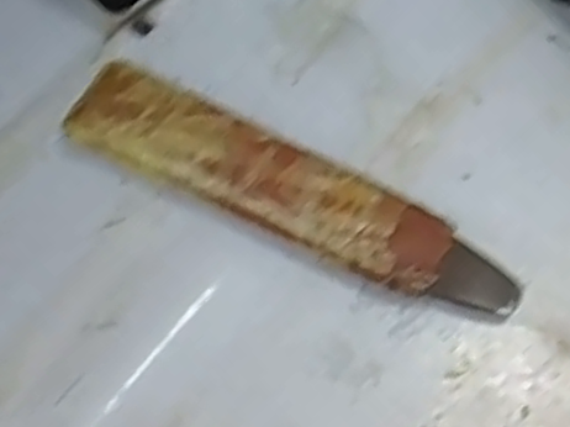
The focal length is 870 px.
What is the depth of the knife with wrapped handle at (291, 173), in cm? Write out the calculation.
Edge pixels: (81, 95), (520, 299)
Actual size ≈ 18.9 cm
Apparent size = √((520 - 81)² + (299 - 95)²) = 484 px
Depth = focal length × actual size / apparent size = 870 × 18.9 / 484 = 34.0 cm
